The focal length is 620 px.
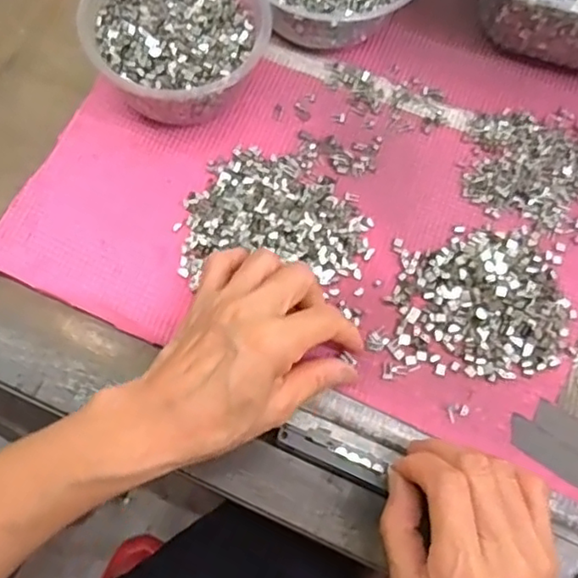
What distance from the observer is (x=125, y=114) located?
422mm

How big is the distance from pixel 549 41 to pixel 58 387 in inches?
15.48

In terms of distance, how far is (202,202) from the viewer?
40.1 centimetres

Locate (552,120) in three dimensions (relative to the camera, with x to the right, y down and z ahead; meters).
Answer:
(0.187, -0.119, 0.444)

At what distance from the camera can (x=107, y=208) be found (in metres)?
0.400

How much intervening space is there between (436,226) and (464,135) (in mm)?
75

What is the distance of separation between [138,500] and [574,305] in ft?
2.671

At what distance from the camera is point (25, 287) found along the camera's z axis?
38.5 centimetres

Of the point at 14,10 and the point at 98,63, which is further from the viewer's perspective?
the point at 14,10

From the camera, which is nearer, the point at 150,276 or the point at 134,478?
the point at 134,478

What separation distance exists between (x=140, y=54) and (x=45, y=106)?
107 millimetres

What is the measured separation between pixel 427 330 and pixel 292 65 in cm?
21.3

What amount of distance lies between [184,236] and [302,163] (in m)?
0.094

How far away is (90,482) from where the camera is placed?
0.295 metres

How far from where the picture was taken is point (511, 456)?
0.364 m

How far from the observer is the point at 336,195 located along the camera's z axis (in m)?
0.409

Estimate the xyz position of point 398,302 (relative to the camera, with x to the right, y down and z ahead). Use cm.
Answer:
(6.9, 0.9, 39.0)

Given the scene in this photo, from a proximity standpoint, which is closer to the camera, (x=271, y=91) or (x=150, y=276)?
(x=150, y=276)

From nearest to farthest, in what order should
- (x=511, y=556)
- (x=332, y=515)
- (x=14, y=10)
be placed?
1. (x=511, y=556)
2. (x=332, y=515)
3. (x=14, y=10)

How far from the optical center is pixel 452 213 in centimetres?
41.4

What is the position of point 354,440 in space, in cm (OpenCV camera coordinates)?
(3.6, 8.3, 34.4)

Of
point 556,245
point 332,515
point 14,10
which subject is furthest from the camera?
point 14,10

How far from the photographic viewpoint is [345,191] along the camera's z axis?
0.411 meters
